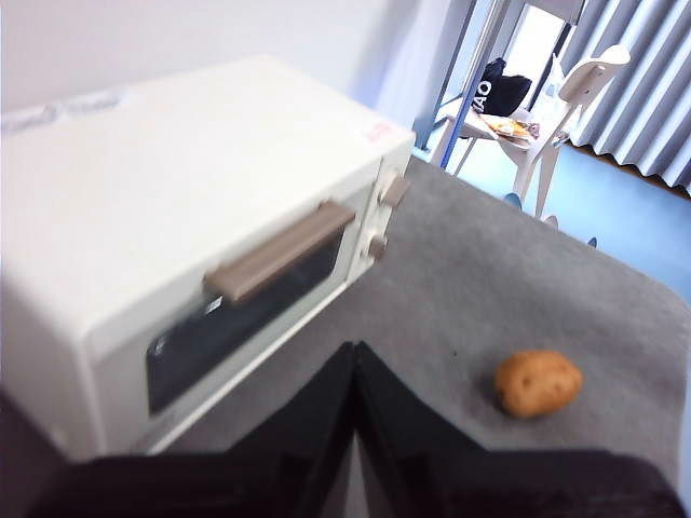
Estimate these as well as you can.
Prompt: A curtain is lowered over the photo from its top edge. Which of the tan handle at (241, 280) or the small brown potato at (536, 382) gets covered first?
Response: the tan handle

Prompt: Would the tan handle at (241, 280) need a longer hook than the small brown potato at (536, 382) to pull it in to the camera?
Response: no

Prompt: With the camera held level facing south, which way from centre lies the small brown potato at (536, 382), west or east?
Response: west

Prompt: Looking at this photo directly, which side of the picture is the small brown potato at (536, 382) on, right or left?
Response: right

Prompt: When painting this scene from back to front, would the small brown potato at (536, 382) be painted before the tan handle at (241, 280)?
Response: yes

